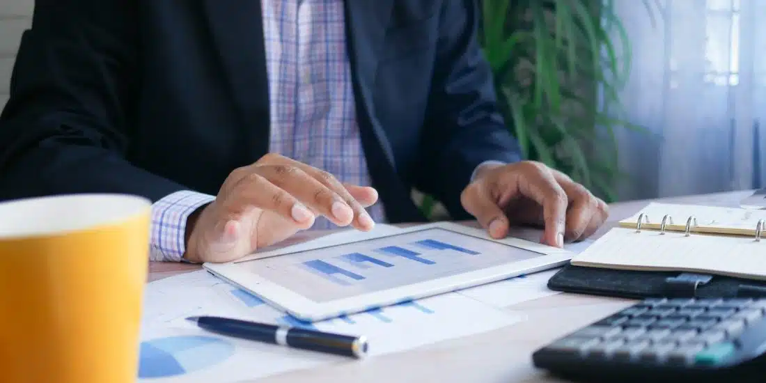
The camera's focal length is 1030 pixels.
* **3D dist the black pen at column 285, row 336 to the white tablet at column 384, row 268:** 17 centimeters
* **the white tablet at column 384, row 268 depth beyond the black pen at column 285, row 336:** 16 centimeters
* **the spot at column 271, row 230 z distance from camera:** 91 centimeters
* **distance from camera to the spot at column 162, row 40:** 113 centimeters
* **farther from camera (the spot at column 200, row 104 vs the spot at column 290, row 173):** the spot at column 200, row 104
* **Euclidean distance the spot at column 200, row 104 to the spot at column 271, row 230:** 31 centimeters
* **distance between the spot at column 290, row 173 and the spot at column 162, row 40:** 35 centimeters
